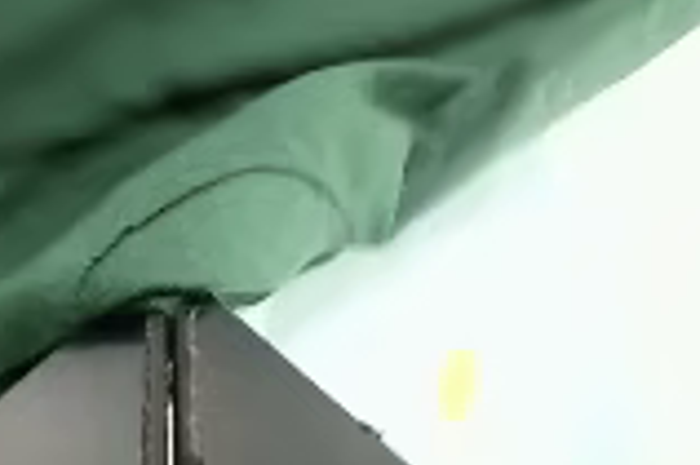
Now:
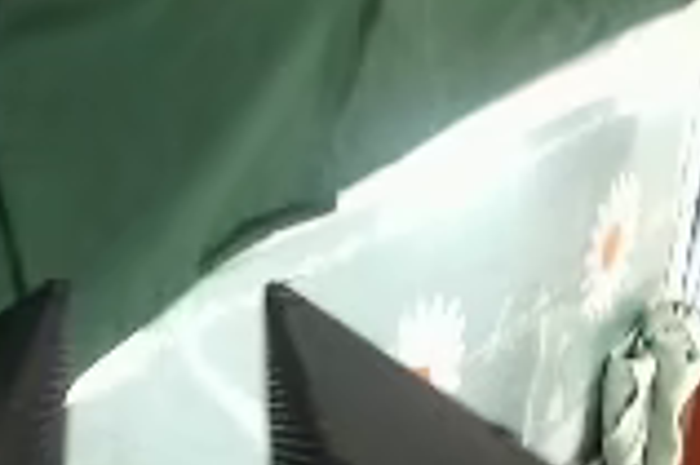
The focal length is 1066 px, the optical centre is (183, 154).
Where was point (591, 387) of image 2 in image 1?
out of view
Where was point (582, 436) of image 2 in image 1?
out of view
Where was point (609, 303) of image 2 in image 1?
out of view
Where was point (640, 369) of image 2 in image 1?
out of view
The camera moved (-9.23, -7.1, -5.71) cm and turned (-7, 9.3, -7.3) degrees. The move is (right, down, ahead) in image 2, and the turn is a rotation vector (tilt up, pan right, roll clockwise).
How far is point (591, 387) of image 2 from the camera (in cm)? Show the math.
Same point in image 1: out of view, so can't triangulate
Depth by eye ≈ 84.8 cm
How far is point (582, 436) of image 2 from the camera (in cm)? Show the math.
Same point in image 1: out of view, so can't triangulate
Depth by eye ≈ 85.7 cm
